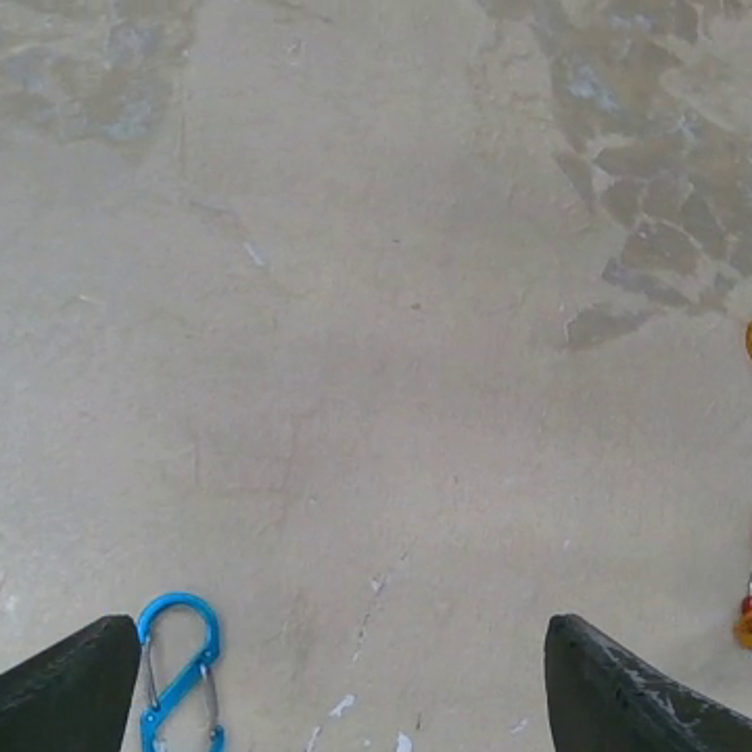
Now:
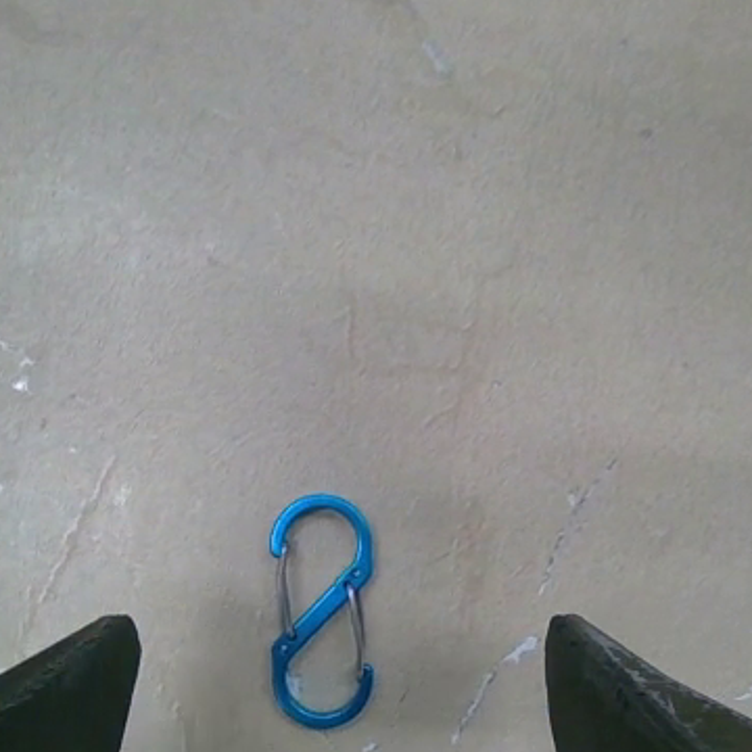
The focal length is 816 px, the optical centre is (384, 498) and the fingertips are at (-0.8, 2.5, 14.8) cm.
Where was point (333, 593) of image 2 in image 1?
[189, 671]
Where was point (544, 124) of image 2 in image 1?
[339, 302]
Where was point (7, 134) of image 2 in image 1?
out of view
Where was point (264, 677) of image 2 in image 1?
[135, 744]
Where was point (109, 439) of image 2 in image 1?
out of view
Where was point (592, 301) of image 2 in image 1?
[382, 433]
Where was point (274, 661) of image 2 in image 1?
[143, 729]
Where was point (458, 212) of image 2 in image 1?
[276, 369]
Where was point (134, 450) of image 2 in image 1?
[21, 566]
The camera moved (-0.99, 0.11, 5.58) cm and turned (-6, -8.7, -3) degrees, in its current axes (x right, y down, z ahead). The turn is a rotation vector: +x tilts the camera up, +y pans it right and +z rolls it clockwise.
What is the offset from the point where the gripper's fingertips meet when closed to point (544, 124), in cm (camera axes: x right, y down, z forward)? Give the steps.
Same point in image 1: (339, 302)
Lens distortion: small
Corrected for the turn = (339, 302) rotated by (6, 8.7, 3) degrees = (477, 209)
Parallax in y = 209 - 124 = 85 px
Pixels from centre = 209 - 498 = -289 px
Depth = (focal length · move down - pixels from centre · move ahead) / parallax = (816 · 0.11 - (-289) · 5.58) / 85 = (89.76 - (-1612.62)) / 85 = 1702.38 / 85 = 20.0 cm
Right of the camera = (x - centre x) · depth / focal length = (544 - 384) · 20.0 / 816 = 3.9 cm
Down from the camera = (y - centre y) · depth / focal length = (124 - 498) · 20.0 / 816 = -9.2 cm
From the fingertips = (right, down, depth) - fingertips = (3.9, -9.2, 20.0) - (-0.8, 2.5, 14.8) = (4.7, -11.7, 5.2) cm
Between the fingers? no
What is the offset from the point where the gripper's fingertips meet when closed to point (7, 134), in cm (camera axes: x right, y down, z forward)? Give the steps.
Same point in image 1: out of view, so can't triangulate
Depth ≈ 18.4 cm
Right of the camera = (x - centre x) · depth / focal length = (7 - 384) · 18.4 / 816 = -8.5 cm
Down from the camera = (y - centre y) · depth / focal length = (134 - 498) · 18.4 / 816 = -8.2 cm
From the fingertips = (right, down, depth) - fingertips = (-8.5, -8.2, 18.4) - (-0.8, 2.5, 14.8) = (-7.7, -10.7, 3.6) cm
Between the fingers? no
